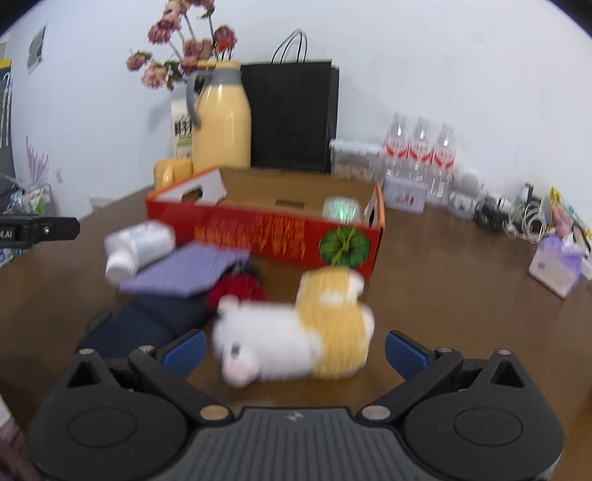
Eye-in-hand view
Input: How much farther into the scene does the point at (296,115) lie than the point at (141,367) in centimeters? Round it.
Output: ~52 centimetres
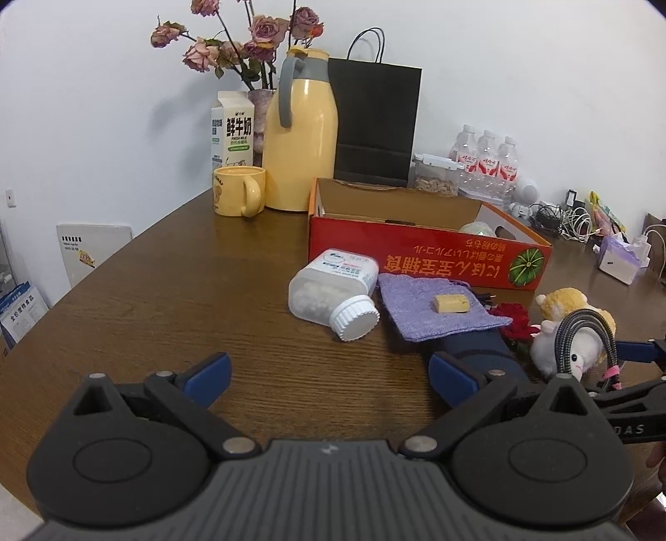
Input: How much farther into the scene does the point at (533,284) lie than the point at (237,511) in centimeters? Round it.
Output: ~33 centimetres
